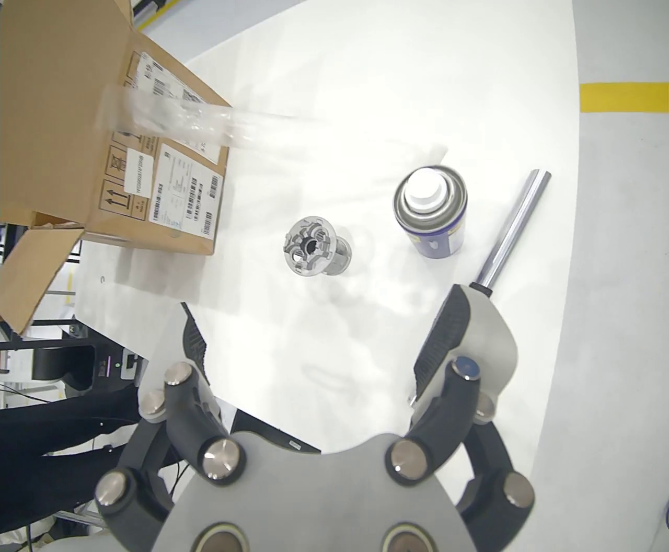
- true width of the small hub located at (314, 247): 7 cm
- the rod located at (514, 223) vs the spray can located at (433, 219) farther: the rod
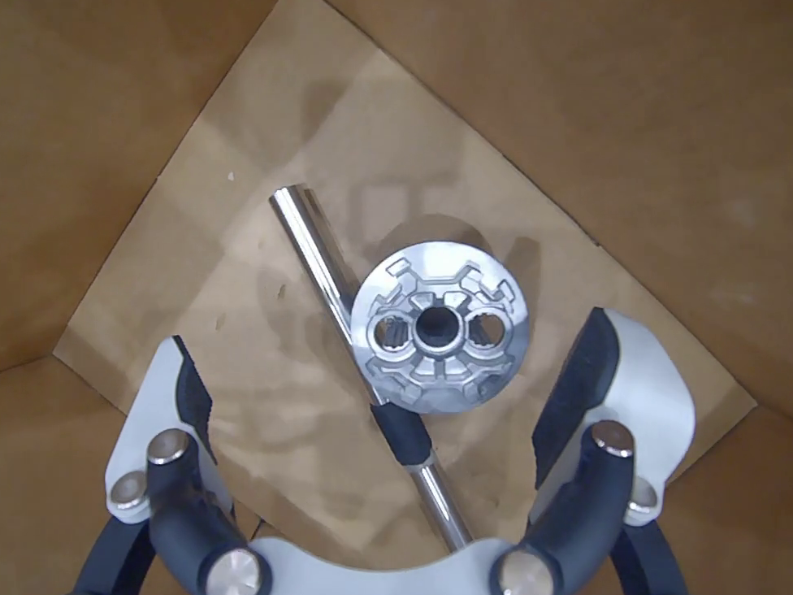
- true width of the round silver metal disc located at (443, 333): 5 cm
- the round silver metal disc located at (443, 333) vs the shiny metal rod located at (318, 256) farther: the shiny metal rod
